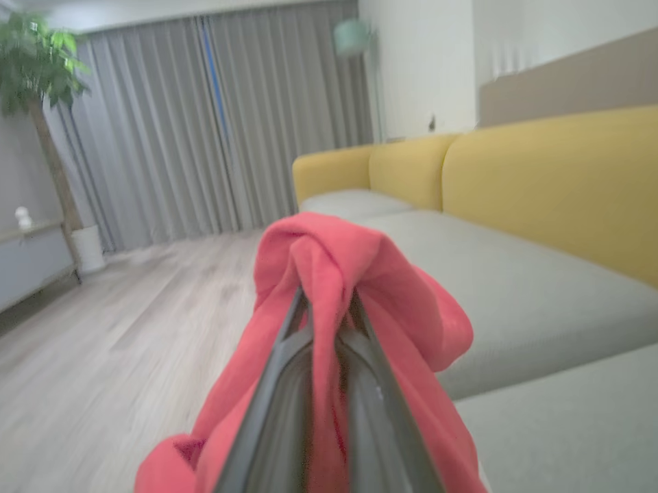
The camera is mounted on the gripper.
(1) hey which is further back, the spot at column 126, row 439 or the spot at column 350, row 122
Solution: The spot at column 350, row 122.
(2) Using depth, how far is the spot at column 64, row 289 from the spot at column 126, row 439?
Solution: 2.00 m.
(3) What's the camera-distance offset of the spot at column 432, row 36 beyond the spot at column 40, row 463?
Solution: 1.19 m.
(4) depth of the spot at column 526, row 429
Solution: 0.34 m.
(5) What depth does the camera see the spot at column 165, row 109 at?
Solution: 3.17 m.
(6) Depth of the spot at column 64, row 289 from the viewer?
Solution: 2.35 m.
